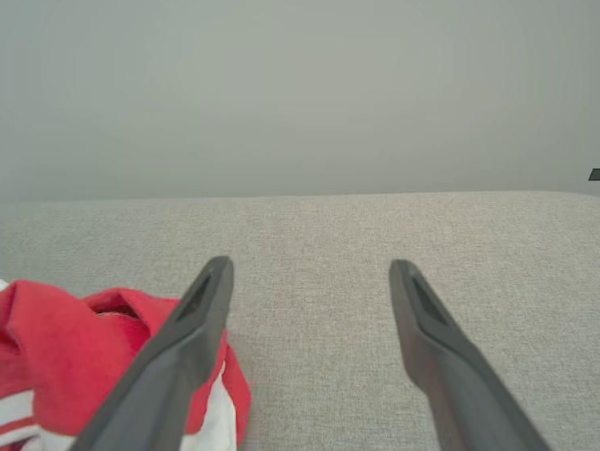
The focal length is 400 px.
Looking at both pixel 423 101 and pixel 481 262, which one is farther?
pixel 423 101

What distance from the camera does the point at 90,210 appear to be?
44.1 cm

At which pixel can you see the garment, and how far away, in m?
(49, 395), 0.133 m

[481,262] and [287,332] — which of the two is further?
[481,262]

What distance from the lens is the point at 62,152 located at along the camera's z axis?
2.292 ft

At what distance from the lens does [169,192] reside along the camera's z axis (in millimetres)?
716

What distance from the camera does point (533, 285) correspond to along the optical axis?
0.30 metres

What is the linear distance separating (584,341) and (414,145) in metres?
0.39

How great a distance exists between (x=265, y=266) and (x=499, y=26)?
42.2 cm

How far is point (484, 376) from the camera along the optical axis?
7.2 cm

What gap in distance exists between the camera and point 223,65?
56.4 centimetres

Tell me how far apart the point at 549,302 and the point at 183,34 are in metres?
0.54

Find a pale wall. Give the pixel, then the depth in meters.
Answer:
[265, 66], 0.555 meters

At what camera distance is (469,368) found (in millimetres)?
74

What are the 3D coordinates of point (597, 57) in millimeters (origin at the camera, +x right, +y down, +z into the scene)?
(376, -212, 489)

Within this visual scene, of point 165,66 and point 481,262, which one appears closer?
point 481,262

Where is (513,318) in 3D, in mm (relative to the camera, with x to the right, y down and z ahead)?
(150, 66, 274)

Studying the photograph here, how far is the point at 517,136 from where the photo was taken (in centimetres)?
56.3

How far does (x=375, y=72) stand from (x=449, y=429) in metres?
0.54
